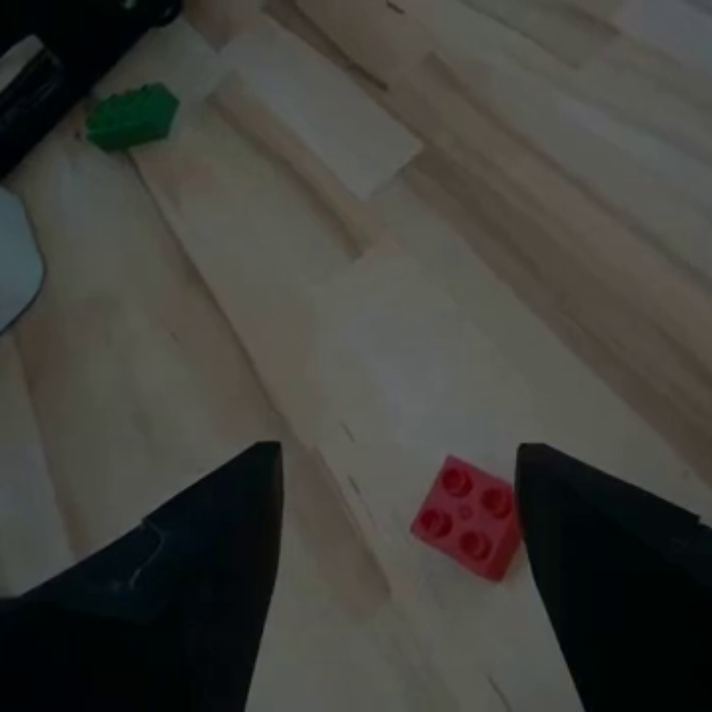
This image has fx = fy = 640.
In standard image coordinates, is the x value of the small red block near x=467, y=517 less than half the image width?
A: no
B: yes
A: no
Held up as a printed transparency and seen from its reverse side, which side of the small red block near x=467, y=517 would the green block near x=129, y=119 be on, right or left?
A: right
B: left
A: right
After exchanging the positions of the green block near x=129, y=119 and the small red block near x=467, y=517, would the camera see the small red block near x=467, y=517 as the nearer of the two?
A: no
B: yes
A: no
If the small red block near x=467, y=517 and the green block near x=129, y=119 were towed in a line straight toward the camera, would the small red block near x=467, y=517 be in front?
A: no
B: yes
B: yes
